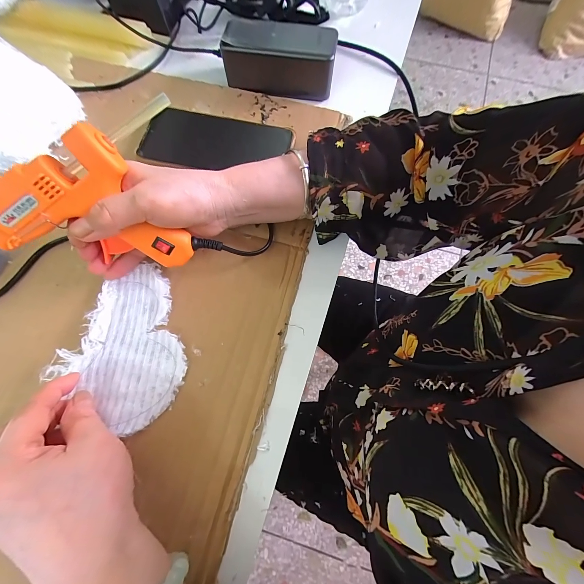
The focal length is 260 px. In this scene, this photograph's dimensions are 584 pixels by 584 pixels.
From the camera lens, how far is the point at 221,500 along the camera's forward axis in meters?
0.20

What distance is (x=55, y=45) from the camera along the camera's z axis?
1.188 feet

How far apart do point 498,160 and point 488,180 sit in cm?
1.3

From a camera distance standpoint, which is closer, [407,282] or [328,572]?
[407,282]

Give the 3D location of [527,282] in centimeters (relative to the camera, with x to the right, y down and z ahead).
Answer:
(14.5, -0.6, 16.1)

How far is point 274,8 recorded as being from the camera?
35.4 centimetres

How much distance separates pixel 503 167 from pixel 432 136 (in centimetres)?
6.5

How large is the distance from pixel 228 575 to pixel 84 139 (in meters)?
0.32

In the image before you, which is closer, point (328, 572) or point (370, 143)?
point (370, 143)

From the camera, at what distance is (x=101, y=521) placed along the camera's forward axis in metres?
0.14

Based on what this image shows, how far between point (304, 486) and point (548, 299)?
39.2 centimetres

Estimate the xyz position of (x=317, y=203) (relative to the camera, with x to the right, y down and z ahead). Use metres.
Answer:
(0.022, -0.078, 0.230)

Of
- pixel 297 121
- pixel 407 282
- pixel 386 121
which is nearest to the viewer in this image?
pixel 386 121

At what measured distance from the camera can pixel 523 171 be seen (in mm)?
176

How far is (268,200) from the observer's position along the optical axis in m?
0.23

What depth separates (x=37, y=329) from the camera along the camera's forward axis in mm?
245

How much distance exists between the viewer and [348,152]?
0.744 feet

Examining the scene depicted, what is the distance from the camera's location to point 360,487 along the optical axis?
0.24 metres

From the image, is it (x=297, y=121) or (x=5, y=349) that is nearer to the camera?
(x=5, y=349)

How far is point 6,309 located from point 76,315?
0.07 metres

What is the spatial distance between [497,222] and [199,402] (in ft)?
0.92

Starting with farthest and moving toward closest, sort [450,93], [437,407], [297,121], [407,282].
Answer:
[450,93] → [407,282] → [297,121] → [437,407]

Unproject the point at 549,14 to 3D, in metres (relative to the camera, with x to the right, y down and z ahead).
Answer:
(1.487, -1.601, 1.511)
